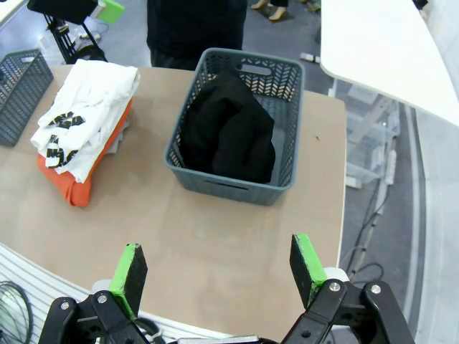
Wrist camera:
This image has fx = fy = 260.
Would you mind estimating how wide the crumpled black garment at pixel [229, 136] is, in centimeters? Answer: 16.4 cm
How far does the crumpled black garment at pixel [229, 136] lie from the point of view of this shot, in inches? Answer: 16.5 in
